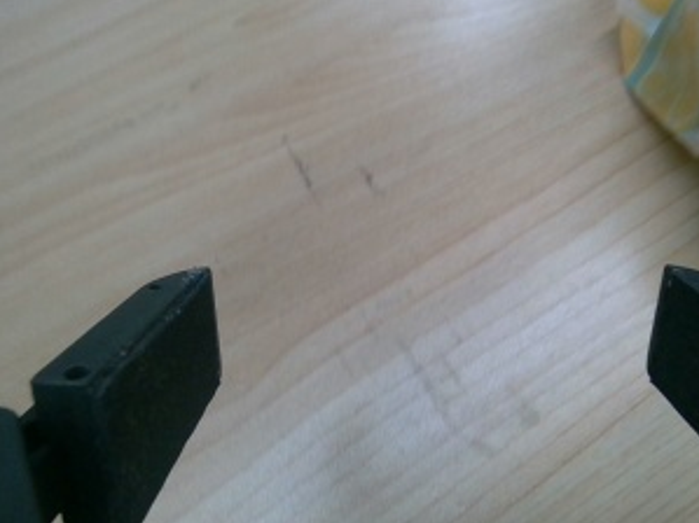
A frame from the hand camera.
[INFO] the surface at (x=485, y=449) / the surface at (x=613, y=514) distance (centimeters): 3.6
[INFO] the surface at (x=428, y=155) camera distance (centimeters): 19.3
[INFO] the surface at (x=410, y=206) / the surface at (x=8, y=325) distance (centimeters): 15.6
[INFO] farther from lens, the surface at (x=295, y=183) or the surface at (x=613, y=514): surface at (x=295, y=183)
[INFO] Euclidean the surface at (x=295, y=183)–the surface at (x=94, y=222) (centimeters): 8.3
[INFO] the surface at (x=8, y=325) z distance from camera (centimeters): 19.4
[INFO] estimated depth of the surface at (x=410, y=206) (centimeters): 18.4
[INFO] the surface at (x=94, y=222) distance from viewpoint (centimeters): 20.8
